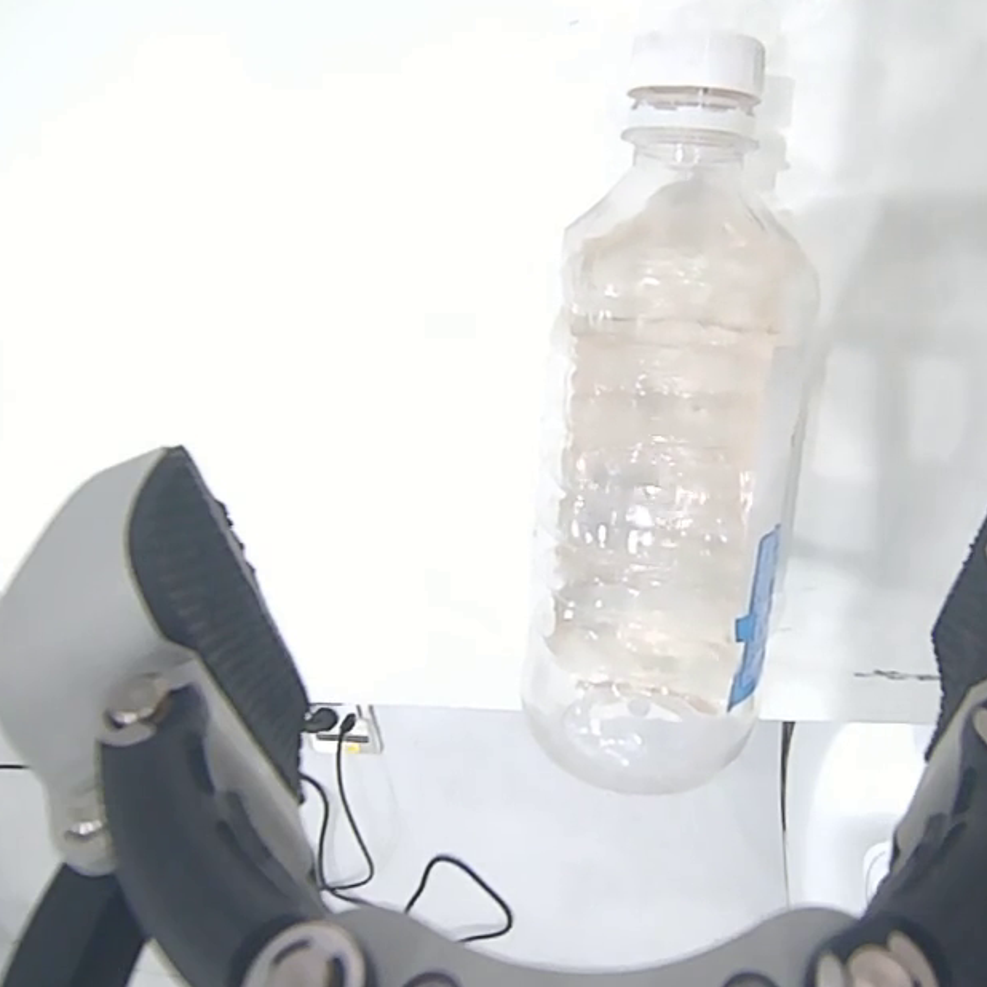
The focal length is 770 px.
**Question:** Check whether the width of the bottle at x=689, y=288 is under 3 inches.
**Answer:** Yes.

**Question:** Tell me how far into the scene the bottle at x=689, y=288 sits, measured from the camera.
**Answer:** 18 centimetres.

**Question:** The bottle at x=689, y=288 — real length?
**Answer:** 18 centimetres.

